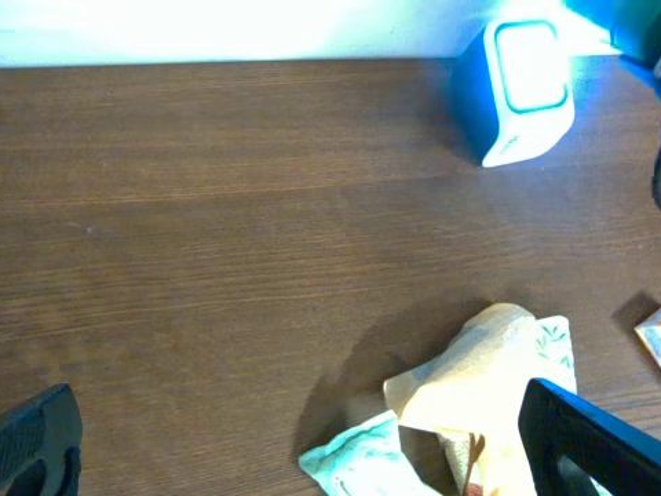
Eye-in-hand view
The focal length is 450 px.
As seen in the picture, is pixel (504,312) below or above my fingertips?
Above
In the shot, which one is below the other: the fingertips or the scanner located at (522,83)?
The fingertips
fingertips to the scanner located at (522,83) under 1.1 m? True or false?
True
